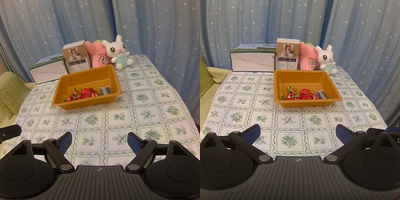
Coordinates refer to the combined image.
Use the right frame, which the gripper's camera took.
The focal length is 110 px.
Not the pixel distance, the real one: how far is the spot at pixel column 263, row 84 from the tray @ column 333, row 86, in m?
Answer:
roughly 0.340 meters
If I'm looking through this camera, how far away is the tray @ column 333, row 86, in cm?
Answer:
roughly 50.8 centimeters
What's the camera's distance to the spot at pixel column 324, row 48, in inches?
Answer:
roughly 31.1 inches
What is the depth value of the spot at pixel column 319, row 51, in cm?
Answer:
roughly 63.0 centimeters
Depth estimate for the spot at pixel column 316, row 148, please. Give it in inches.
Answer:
roughly 13.6 inches
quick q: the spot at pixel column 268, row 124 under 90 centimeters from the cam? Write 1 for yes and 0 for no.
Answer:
1
